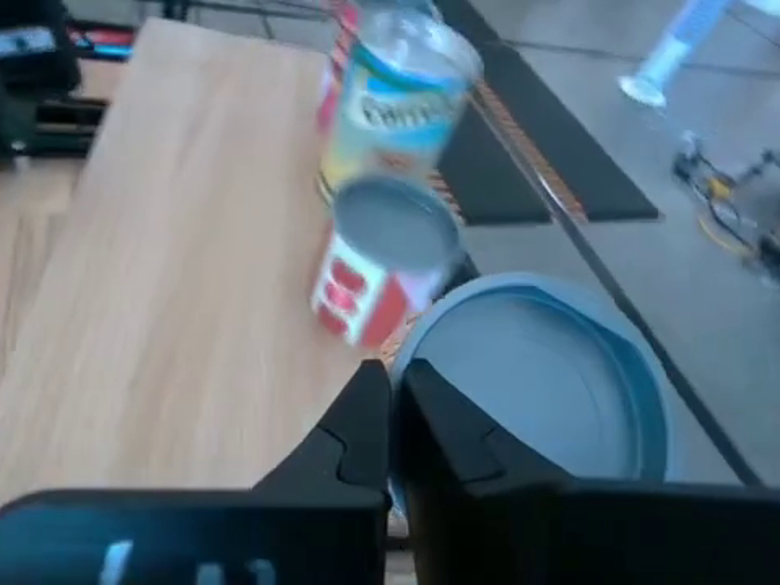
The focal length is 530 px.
Question: How far does the camera sit from the pink-labelled can at x=395, y=249 in mm?
Answer: 222mm

Question: Looking at the picture, what's the actual width of the pink-labelled can at x=395, y=249 in mm?
Answer: 54mm

Question: What's the biggest dimension of the pink-labelled can at x=395, y=249 in mm?
Answer: 80mm

